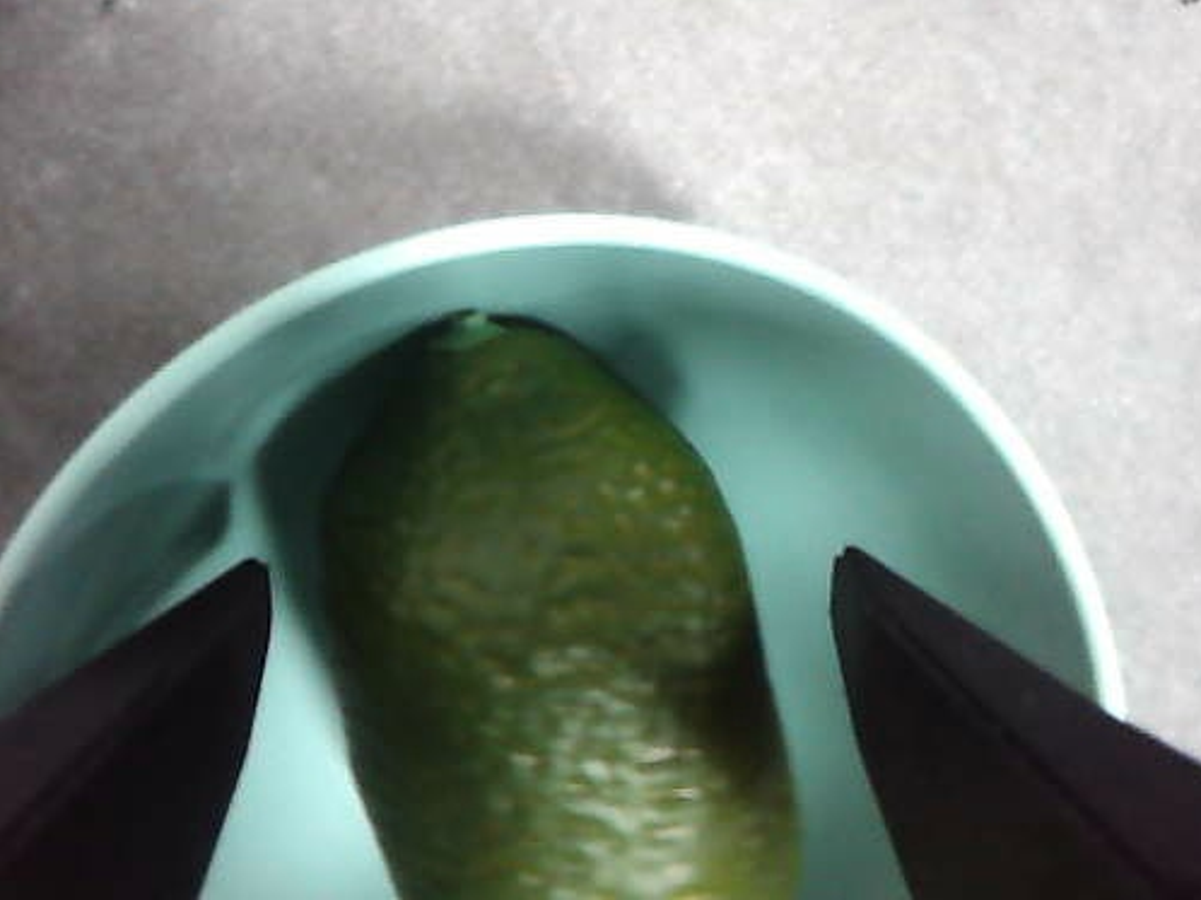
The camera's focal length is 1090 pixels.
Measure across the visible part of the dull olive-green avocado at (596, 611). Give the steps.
Actual size ≈ 4.5 cm
Edge pixels: (336, 659), (747, 584)
Size in pixels = √((747 - 336)² + (659 - 584)²) = 418 px
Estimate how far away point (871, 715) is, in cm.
10.9
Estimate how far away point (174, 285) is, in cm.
15.5
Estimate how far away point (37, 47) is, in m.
0.15
